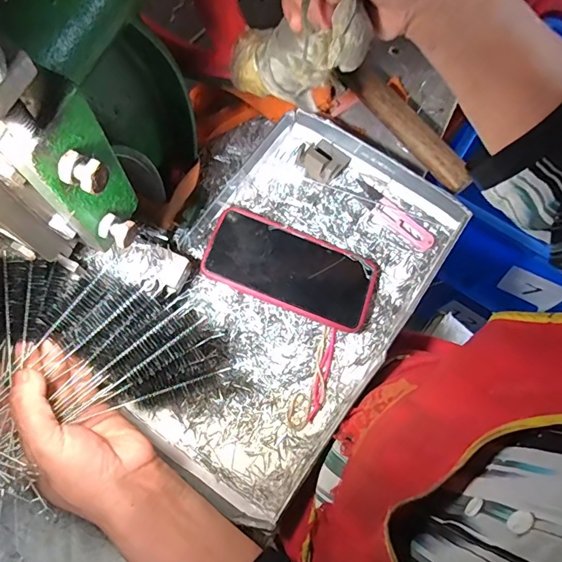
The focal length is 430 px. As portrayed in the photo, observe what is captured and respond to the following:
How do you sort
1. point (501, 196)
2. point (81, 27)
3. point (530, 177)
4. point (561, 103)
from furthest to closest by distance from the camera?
point (501, 196) → point (530, 177) → point (561, 103) → point (81, 27)

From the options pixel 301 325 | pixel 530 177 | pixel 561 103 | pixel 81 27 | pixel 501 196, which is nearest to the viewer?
pixel 81 27

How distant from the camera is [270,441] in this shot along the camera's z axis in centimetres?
38.1

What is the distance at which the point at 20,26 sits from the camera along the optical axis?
19.5cm

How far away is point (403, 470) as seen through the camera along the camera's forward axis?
0.290 m

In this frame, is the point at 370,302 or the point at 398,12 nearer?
the point at 398,12

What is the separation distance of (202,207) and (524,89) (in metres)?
0.286

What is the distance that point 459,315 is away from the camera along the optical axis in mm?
1050

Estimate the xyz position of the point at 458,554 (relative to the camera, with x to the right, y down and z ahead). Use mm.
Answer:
(94, 147, 228)

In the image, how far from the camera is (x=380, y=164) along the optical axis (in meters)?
0.458

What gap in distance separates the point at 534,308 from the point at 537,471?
28.89 inches

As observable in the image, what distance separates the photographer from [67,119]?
175 mm

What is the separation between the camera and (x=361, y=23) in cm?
25.1

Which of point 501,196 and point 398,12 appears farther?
point 501,196

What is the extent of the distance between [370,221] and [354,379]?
164 mm

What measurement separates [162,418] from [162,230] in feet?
0.552

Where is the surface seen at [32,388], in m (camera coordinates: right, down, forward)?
(-0.158, 0.068, 0.260)

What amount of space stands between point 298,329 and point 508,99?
0.239m

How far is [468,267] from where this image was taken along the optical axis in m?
0.860

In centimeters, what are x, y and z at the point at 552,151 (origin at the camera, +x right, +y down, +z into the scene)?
(18.0, -8.5, 30.7)

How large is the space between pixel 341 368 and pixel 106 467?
23.0 cm

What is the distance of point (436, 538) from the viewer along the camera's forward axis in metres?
0.247
